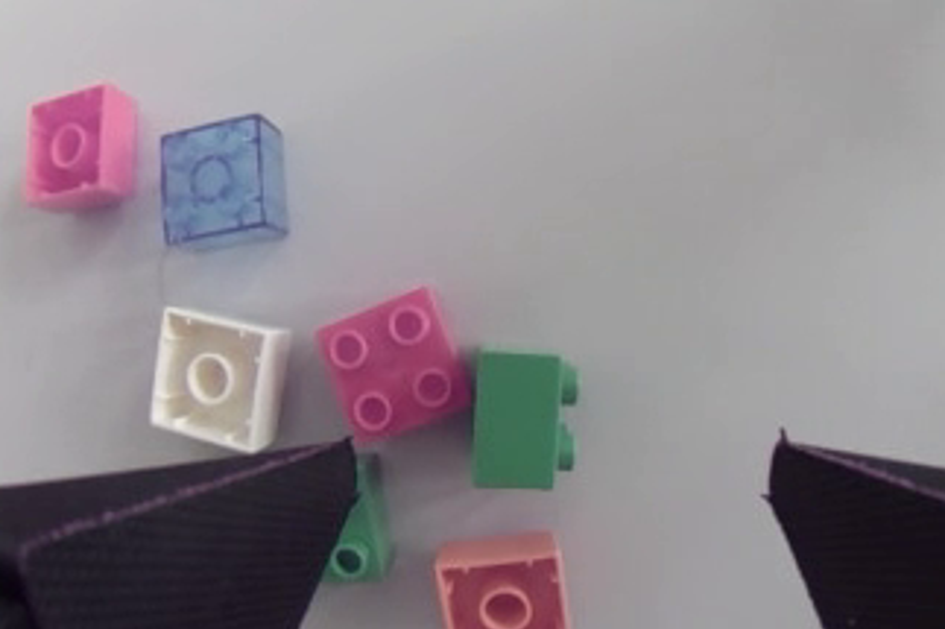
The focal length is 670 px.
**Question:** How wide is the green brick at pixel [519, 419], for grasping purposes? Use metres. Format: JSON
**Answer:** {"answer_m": 0.020}

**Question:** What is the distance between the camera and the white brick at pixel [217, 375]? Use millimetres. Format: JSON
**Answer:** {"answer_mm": 158}

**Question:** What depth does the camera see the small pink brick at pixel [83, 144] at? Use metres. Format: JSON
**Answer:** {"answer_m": 0.150}

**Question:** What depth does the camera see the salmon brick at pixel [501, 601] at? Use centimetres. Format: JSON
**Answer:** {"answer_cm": 15.6}

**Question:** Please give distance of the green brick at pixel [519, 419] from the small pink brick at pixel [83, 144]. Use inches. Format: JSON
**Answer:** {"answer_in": 5.6}

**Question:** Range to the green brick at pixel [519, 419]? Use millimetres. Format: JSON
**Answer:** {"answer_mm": 146}

